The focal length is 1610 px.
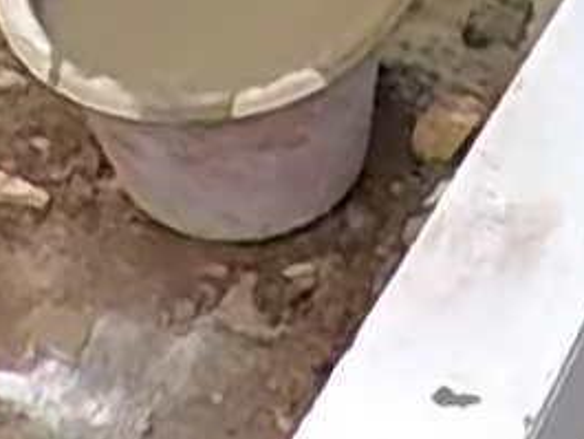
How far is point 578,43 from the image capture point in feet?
3.117

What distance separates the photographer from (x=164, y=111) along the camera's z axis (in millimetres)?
1025

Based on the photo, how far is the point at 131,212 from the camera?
1.229m

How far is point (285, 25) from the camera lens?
4.055 feet

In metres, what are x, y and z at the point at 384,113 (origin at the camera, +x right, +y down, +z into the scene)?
(0.074, -0.084, 1.286)

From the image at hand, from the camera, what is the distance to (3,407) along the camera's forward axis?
3.509 feet

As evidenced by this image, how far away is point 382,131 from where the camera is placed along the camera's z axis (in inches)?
50.19

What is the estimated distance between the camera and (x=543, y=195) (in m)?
0.874

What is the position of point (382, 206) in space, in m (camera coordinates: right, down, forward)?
(0.069, -0.010, 1.233)

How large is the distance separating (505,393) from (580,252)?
10.8 centimetres

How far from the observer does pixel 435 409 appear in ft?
2.552

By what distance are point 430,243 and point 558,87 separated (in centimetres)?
13.6

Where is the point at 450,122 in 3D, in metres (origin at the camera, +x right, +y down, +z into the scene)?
(0.124, -0.075, 1.259)

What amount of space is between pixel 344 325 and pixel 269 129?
0.513ft

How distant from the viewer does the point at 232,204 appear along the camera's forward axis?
45.94 inches
